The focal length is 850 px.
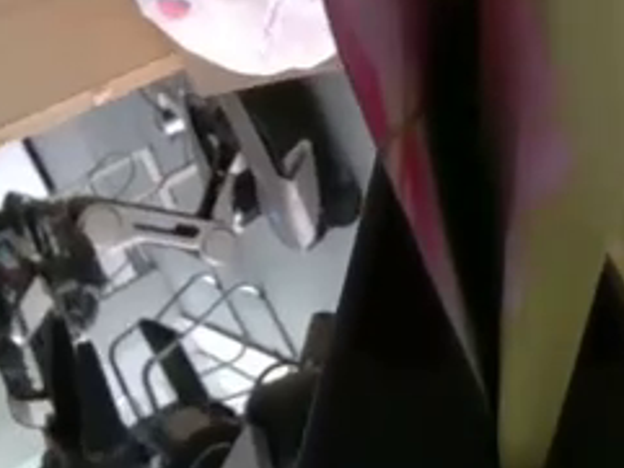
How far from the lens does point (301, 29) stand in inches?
25.29

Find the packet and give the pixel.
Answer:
[589,133]

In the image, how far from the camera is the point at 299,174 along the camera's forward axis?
2281mm

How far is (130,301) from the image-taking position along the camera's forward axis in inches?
169.32

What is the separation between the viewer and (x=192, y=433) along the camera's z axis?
0.646 metres

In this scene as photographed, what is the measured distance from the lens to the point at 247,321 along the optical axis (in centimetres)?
384.6

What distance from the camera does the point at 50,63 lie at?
3.210ft

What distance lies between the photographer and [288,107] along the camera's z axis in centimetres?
228.4
